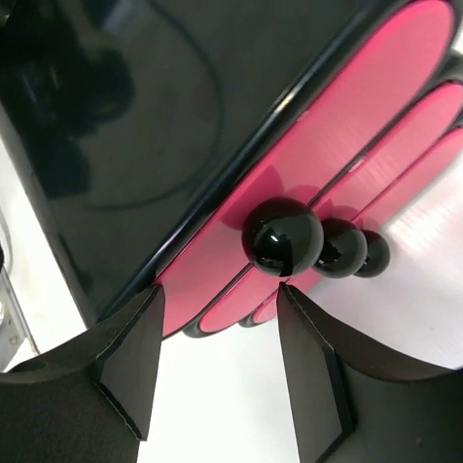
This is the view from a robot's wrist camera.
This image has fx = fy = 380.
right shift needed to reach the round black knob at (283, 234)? yes
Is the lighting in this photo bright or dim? The lighting is bright, with reflections on the shiny surfaces.
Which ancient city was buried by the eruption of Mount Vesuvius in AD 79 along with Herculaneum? Pompeii was buried by that eruption.
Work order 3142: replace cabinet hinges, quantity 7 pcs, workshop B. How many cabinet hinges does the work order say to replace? 7 pcs
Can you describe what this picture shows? A wrist or gripper camera looks past two dark gripper fingers at a row of overlapping rounded panels with shiny round knobs, next to a glossy dark surface on a pale background.
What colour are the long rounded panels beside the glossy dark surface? The long rounded panels are pink.
